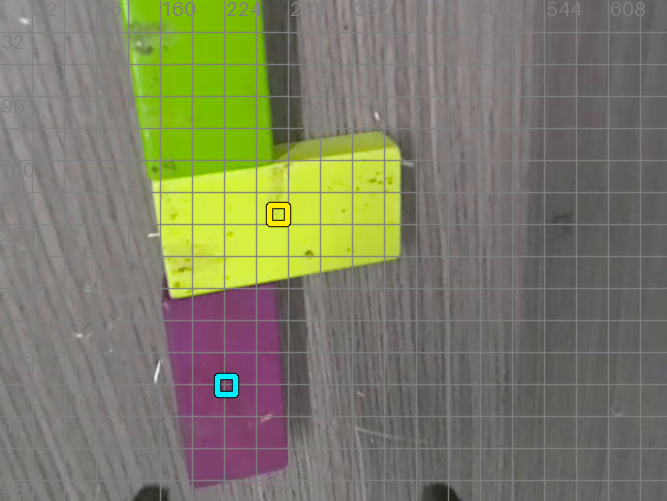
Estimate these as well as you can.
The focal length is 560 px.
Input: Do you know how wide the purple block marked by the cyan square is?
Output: Close to 29mm.
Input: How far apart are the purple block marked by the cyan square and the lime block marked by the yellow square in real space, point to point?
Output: About 47mm, straight-line.
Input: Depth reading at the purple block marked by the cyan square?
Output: Looks like 150mm.
